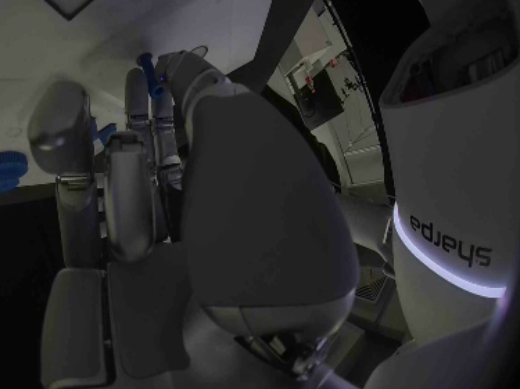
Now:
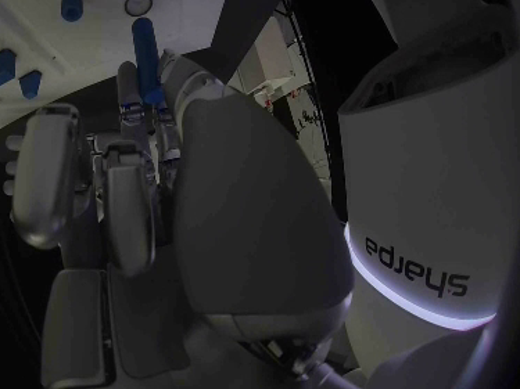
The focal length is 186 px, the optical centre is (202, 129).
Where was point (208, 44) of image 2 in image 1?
[252, 58]
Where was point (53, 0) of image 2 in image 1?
[126, 72]
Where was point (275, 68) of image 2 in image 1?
[310, 45]
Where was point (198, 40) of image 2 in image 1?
[244, 58]
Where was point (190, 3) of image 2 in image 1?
[237, 36]
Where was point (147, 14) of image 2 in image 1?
[204, 57]
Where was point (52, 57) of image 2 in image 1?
[123, 109]
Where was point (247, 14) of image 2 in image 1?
[285, 25]
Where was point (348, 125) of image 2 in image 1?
[386, 116]
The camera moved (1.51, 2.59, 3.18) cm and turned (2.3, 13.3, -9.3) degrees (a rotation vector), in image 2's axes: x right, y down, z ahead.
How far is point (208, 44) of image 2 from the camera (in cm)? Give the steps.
Match in image 1: (252, 58)
Lens distortion: too large to triangulate
Depth by eye ≈ 23.3 cm
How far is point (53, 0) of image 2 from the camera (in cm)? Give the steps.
Match in image 1: (126, 72)
Lens distortion: too large to triangulate
Depth by eye ≈ 8.6 cm
